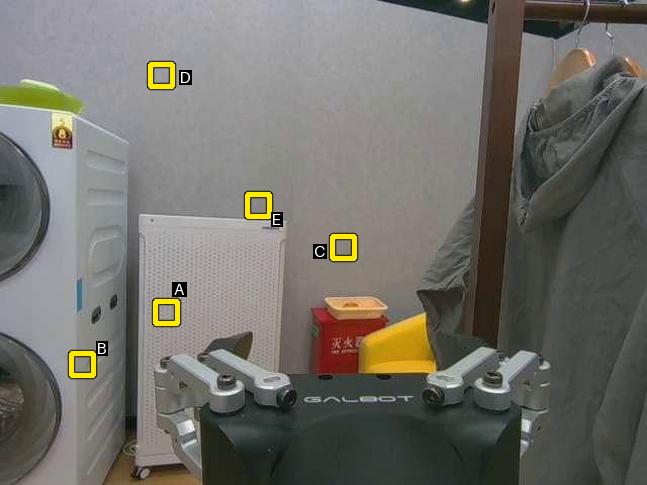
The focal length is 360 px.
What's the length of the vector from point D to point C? Roughly 99cm.
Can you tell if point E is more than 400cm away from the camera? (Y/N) N.
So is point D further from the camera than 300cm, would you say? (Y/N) N.
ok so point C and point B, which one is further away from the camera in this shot Point C.
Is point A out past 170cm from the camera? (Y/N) N.
